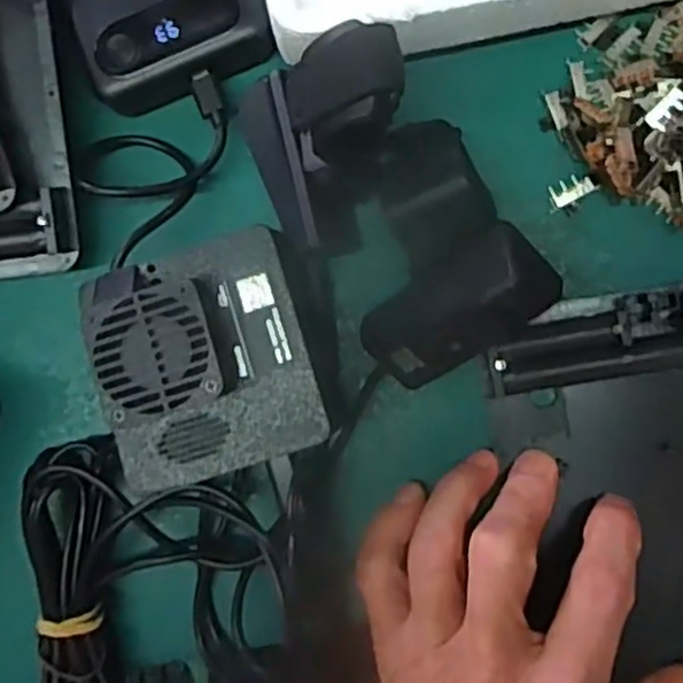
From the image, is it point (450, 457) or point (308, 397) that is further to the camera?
point (450, 457)

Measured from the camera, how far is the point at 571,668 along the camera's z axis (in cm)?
25.7

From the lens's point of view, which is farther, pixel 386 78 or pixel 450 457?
pixel 450 457

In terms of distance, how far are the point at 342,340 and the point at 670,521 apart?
0.139m

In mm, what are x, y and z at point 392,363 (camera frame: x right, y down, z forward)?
(18, 7, 278)

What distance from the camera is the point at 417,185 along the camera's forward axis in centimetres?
27.2

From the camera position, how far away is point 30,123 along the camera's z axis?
0.286 meters

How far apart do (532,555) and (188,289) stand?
139 millimetres

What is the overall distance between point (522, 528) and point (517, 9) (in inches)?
6.99

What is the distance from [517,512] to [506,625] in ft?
0.112

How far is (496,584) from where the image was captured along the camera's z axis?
0.256m

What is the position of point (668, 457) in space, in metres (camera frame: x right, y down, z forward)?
(0.122, 0.042, 0.293)

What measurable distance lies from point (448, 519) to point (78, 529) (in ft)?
0.438

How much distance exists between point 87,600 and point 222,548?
5.1cm

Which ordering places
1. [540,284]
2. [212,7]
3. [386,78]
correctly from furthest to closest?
[212,7] > [540,284] > [386,78]

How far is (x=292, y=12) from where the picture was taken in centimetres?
25.7

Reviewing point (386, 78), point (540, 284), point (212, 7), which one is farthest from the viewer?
point (212, 7)

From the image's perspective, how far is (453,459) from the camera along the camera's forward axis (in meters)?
0.298

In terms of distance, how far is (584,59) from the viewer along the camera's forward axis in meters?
0.291

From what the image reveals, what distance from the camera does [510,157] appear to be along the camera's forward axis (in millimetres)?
301

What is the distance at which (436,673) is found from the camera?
0.274m

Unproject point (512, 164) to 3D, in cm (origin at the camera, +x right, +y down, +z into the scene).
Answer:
(6.9, -7.1, 30.1)
